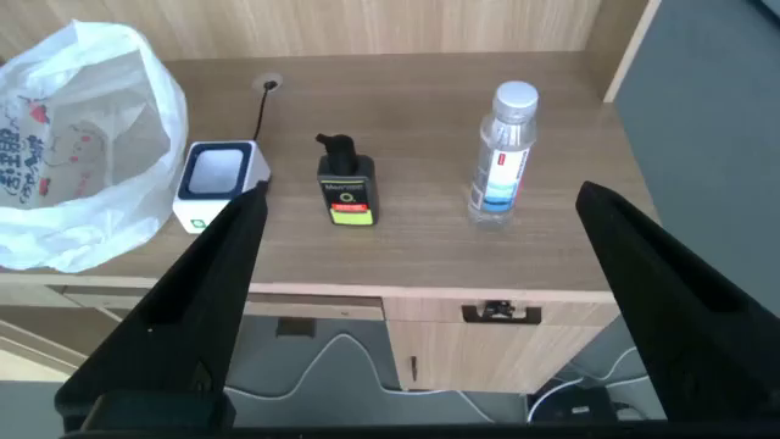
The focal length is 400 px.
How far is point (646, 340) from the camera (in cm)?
8.7
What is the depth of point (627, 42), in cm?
55.6
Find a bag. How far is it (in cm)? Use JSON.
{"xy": [93, 105], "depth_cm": 60.7}
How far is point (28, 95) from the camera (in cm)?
52.4
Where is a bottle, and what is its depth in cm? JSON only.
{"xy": [507, 129], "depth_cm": 35.1}
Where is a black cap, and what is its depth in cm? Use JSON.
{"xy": [339, 144], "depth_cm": 41.2}
